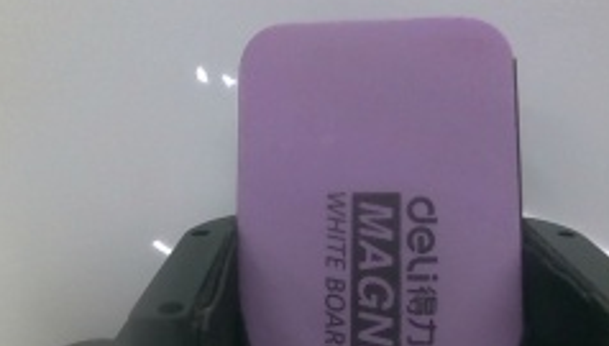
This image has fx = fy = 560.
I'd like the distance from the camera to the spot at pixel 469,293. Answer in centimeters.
Depth: 8.1 centimeters.
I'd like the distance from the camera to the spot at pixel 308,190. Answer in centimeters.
Depth: 8.6 centimeters.
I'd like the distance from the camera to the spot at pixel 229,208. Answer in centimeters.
Depth: 14.5 centimeters.
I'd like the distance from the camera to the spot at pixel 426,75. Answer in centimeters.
Depth: 8.6 centimeters.
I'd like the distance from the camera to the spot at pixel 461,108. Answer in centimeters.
Depth: 8.5 centimeters.
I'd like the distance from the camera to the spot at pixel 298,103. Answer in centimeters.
Depth: 8.8 centimeters.
